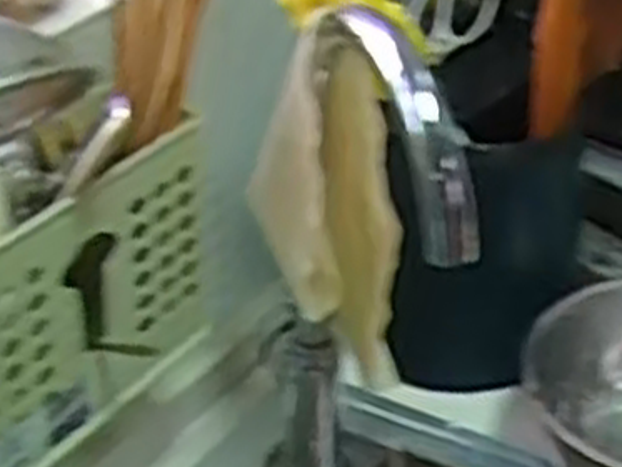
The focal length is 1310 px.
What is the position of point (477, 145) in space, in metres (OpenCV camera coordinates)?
(0.109, -0.057, 0.850)

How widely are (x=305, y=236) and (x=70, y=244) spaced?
0.13 meters

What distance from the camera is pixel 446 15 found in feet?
3.36

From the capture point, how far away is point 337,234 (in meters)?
0.81

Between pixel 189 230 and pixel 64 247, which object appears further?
pixel 189 230

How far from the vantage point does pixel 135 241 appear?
0.75 meters

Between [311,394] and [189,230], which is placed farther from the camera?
[311,394]

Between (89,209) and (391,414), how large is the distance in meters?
0.34

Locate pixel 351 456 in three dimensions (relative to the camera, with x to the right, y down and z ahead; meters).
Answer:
(0.029, 0.161, 0.942)

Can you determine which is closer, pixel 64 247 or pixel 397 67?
pixel 397 67

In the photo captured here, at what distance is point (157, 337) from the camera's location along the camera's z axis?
0.81 metres

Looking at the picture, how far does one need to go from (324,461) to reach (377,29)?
361 millimetres

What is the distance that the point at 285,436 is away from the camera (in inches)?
35.86

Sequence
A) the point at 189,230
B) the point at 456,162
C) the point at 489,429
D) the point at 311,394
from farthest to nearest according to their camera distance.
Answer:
1. the point at 489,429
2. the point at 311,394
3. the point at 189,230
4. the point at 456,162

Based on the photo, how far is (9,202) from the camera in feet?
2.33

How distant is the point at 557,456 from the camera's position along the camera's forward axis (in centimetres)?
88.0

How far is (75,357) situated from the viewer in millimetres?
737

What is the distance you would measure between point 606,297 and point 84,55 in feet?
1.31

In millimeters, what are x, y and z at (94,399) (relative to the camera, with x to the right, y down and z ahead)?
(-124, 96, 764)

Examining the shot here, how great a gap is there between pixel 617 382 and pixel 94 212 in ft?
1.33

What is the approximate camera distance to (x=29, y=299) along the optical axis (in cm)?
68.9

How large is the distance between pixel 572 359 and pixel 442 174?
31.2cm

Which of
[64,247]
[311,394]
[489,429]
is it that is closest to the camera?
[64,247]
